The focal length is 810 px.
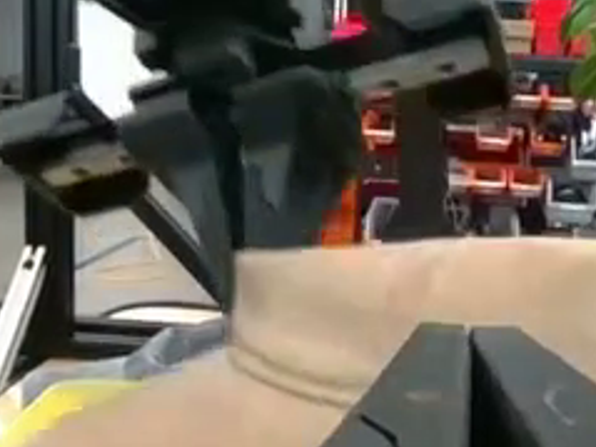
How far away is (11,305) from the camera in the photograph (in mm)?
787

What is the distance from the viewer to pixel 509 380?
78mm

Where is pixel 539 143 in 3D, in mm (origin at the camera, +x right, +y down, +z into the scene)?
(740, -243, 2371)

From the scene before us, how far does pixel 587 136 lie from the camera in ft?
7.63

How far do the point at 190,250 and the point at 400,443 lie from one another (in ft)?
2.53

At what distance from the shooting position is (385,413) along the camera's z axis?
0.07 m

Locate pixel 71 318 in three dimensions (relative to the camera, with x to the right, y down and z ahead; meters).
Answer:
(-0.228, 0.096, 0.848)

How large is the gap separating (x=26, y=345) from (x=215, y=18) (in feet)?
2.10

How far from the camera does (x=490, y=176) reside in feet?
8.01

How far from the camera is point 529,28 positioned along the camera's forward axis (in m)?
2.29

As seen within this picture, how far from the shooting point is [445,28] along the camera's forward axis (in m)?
0.24

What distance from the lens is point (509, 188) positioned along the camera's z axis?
2.35 m

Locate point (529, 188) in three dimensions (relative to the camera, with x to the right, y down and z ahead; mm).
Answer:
(698, -105, 2339)

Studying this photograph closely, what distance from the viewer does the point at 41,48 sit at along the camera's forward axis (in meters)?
0.78
